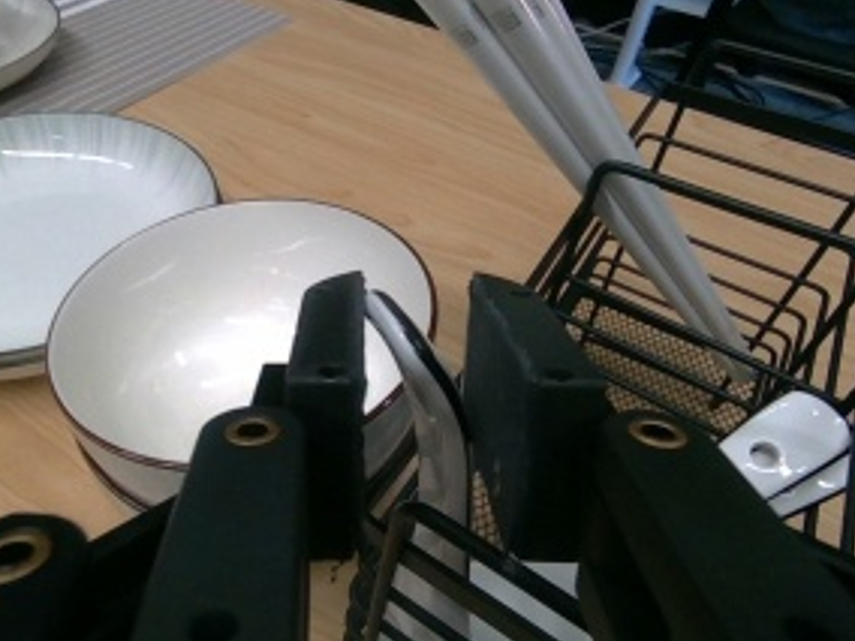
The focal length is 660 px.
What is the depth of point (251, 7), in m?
0.583
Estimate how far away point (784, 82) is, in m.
1.841
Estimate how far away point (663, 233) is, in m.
0.175
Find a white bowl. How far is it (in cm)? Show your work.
Position in the image: (176, 317)
Edge pixels: (70, 418), (378, 222)
Size in the image = sqrt((378 - 70)**2 + (418 - 222)**2) = 365 px
Physical size ~ 11.2 cm
Distance = focal length * physical size / size in the image = 660 * 11.2 / 365 = 20.3 cm
